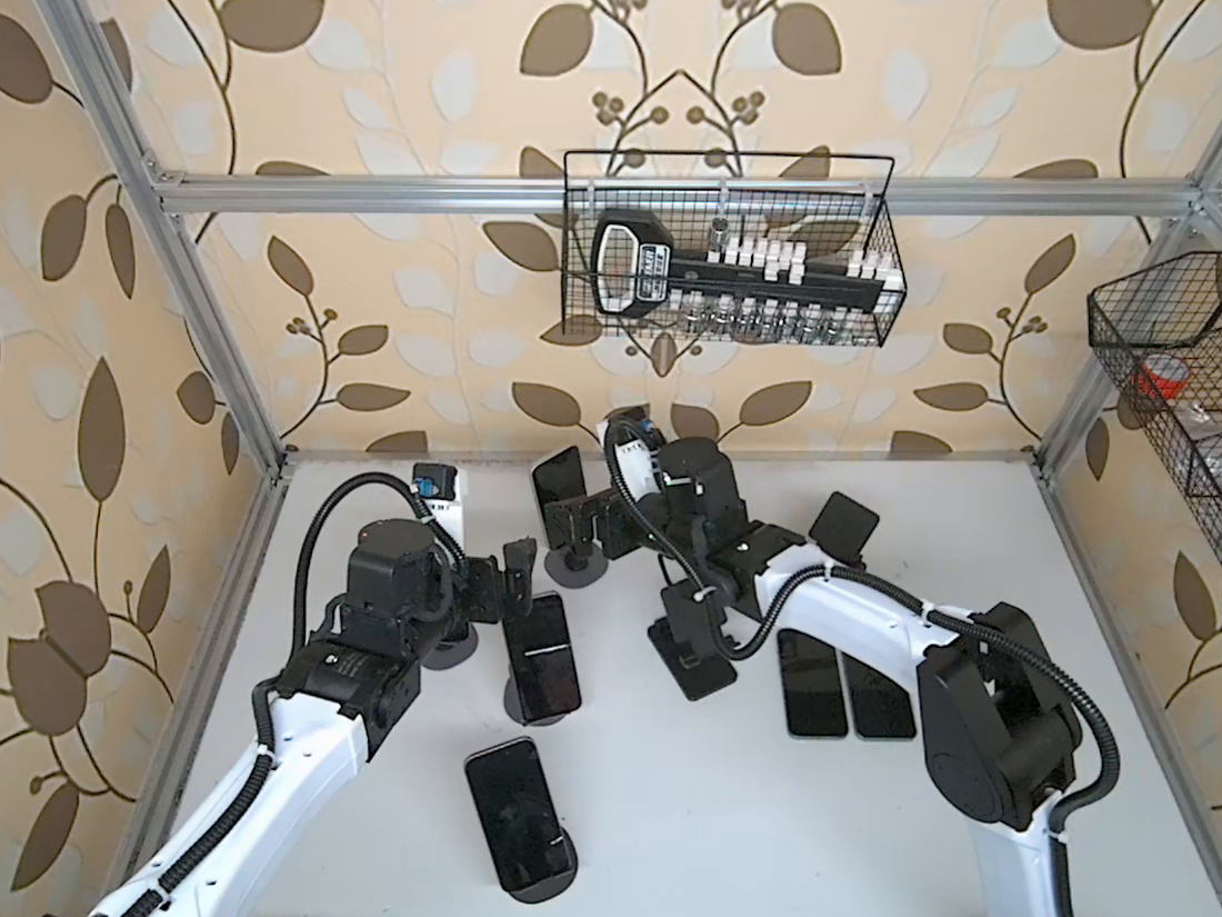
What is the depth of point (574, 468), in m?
1.001
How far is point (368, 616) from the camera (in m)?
0.604
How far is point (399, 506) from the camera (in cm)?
68.6
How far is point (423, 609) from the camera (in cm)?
64.0
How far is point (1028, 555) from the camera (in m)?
1.110
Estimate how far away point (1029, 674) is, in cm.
55.7
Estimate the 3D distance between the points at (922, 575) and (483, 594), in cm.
64.8
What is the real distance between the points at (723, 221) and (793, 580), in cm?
38.3
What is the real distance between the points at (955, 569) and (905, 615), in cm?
56.7
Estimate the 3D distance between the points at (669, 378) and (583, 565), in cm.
29.5
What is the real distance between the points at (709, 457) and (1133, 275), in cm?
50.1
